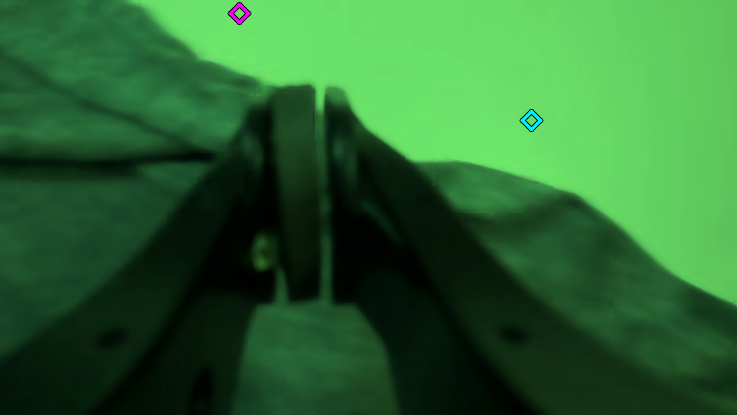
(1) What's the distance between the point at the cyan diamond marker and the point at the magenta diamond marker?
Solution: 11.3 cm.
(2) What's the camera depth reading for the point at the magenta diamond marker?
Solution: 17.6 cm.
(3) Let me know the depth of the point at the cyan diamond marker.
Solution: 19.1 cm.
